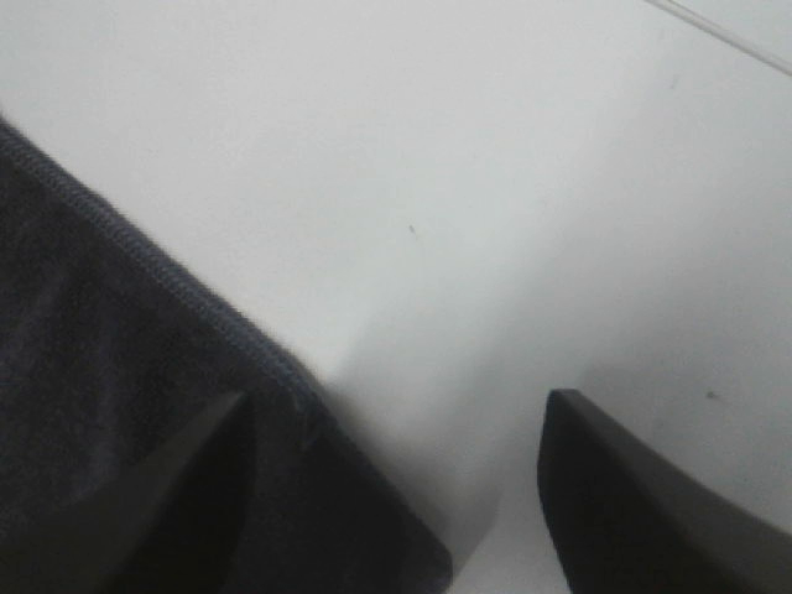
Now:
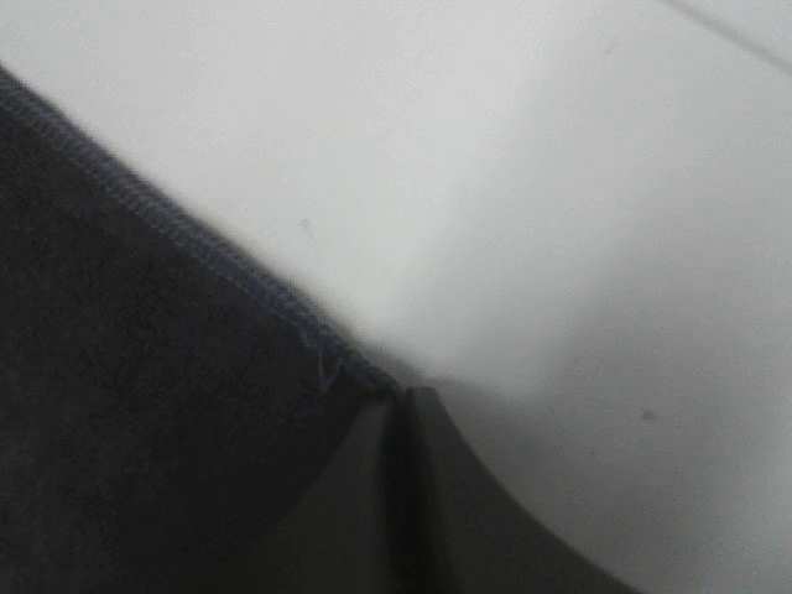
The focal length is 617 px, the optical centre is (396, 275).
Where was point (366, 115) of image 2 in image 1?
[460, 149]
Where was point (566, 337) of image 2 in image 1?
[629, 341]
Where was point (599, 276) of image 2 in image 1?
[660, 289]
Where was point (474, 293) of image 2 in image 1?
[550, 301]
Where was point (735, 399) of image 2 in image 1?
[781, 400]
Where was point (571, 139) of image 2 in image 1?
[637, 170]
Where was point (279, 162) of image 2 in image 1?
[387, 188]
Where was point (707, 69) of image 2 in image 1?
[761, 111]
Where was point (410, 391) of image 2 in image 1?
on the gripper
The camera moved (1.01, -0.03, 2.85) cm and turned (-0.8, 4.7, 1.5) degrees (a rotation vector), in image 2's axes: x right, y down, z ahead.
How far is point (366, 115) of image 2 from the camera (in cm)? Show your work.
Match in image 1: (460, 149)
Lens distortion: small
With the camera's turn undone = (460, 149) rotated by (0.8, -4.7, -1.5) degrees = (406, 140)
Parallax in x = 406 − 366 = 40 px
Pixels from centre = 406 − 396 = 10 px
Depth = (focal length × move right − pixels from centre × move ahead) / parallax = (617 × 1.01 − 10 × 2.85) / 40 = (623.17 − 28.5) / 40 = 594.67 / 40 = 14.9 cm
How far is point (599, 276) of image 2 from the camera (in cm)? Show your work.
Match in image 1: (660, 289)
Lens distortion: small
With the camera's turn undone = (660, 289) rotated by (0.8, -4.7, -1.5) degrees = (602, 274)
Parallax in x = 602 − 599 = 3 px, too small to triangulate
Estimated depth ≈ 14.6 cm
